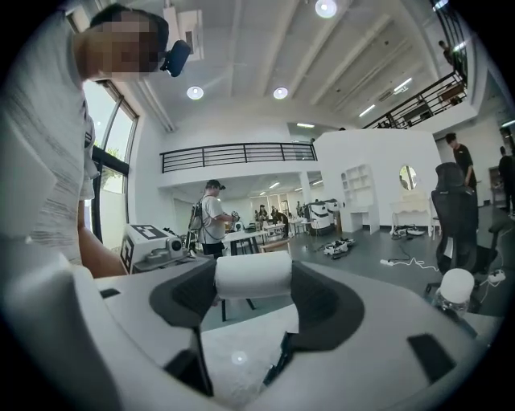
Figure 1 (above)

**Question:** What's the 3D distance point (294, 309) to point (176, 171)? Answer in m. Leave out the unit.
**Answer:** 4.58

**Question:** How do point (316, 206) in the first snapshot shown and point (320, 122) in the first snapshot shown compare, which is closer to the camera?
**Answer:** point (316, 206) in the first snapshot shown

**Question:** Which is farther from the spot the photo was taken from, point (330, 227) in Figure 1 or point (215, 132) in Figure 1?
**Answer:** point (215, 132) in Figure 1

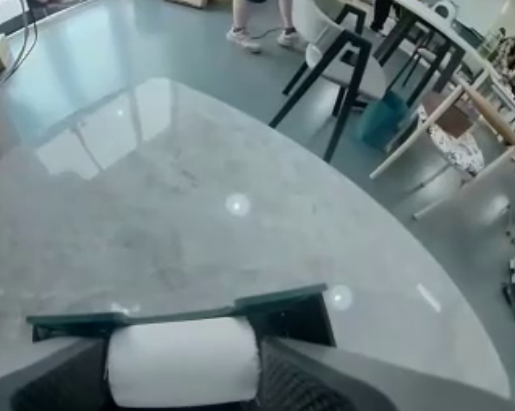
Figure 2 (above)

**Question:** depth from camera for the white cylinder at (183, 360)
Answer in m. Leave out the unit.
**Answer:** 0.07

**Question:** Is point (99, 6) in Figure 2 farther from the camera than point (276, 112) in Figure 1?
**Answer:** no

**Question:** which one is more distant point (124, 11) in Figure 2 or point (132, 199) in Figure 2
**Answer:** point (124, 11) in Figure 2

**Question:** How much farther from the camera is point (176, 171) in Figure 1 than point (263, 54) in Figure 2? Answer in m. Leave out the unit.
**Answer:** 1.88

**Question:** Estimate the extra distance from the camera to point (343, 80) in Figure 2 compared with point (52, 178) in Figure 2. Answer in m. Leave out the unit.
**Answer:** 0.81

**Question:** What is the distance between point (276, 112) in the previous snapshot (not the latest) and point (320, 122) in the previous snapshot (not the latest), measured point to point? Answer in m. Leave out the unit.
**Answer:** 2.31

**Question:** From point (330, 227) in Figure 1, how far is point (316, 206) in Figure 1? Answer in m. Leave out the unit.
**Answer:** 0.86

